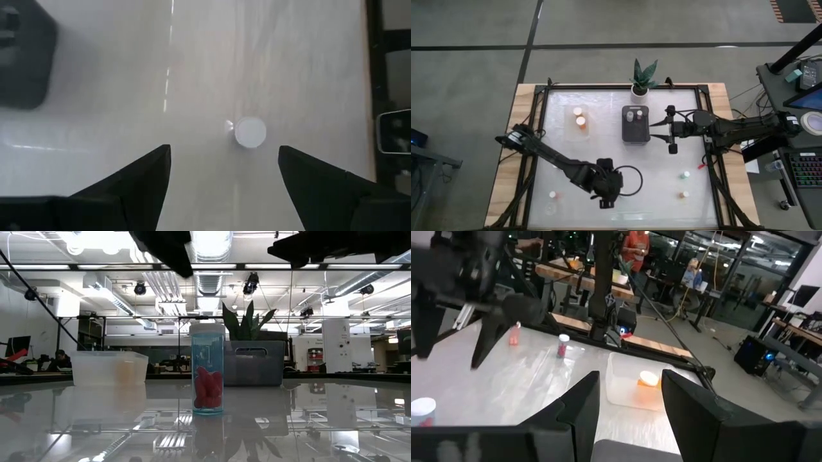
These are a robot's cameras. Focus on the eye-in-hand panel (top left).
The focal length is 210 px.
Measure the straight-line distance from the white-capped bottle near x=250, y=132 to the surface at x=258, y=149. Answer in cm.
Answer:
~6.1cm
Which lies at a shorter distance from the camera: the white-capped bottle near x=250, y=132 or the surface at x=172, y=22?
Answer:
the white-capped bottle near x=250, y=132
If you measured straight from the surface at x=172, y=22 to the surface at x=349, y=119 with a ruler, what would you get? Answer in cm.
Answer:
~24.7cm
